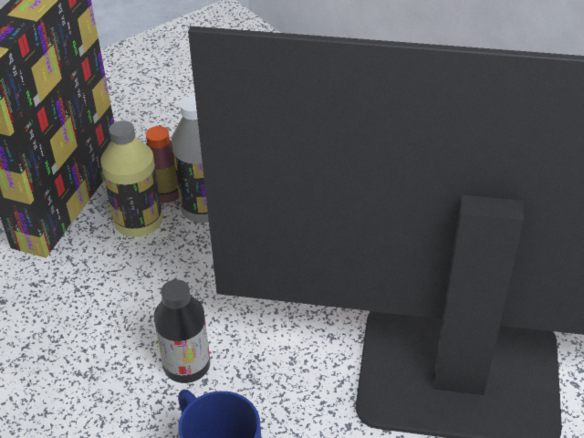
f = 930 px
- How much farther from the viewer is the surface at column 36, row 55 than the monitor at column 405, row 212? Round it. Tell me briefly.
- 0.18m, approximately.
- Tell me if the bottle at column 182, row 333 is nearer to the camera than 0.5m. Write 1 for yes and 0 for no.
- 0
- The surface at column 565, row 328 — depth? Round it. Tell me briefly.
- The camera is 0.96m from the surface at column 565, row 328.
- Could you check which is nearer to the camera, the surface at column 118, row 88 or the surface at column 411, row 318? Tell me briefly.
- The surface at column 411, row 318 is nearer.
- Figure out whether the surface at column 117, row 93 or the surface at column 228, row 236 is nearer the camera. Tell me briefly.
- The surface at column 228, row 236.
- Give the depth of the mug at column 217, row 416 relative to the camera. Round it. Tell me briefly.
- Looks like 0.95m.
- Distance of the surface at column 87, row 113 from camera < 1.7m? Write 1 for yes and 0 for no.
- 1
- distance from the bottle at column 182, row 333 to the mug at column 217, row 416? Round it. Tell me briefly.
- ~0.10m
